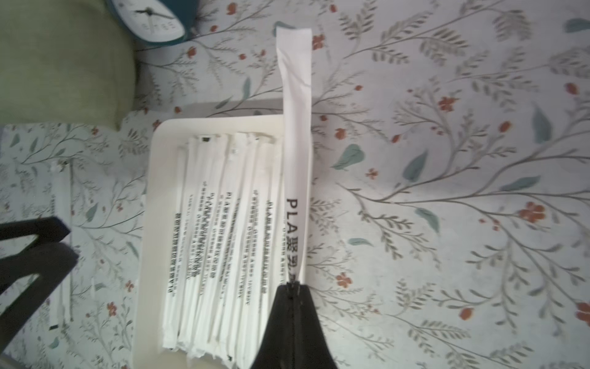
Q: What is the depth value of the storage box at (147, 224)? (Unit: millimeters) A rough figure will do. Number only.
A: 236
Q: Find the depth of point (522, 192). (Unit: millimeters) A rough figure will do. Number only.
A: 171
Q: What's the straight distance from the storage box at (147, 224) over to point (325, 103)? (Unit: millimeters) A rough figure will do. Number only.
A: 236
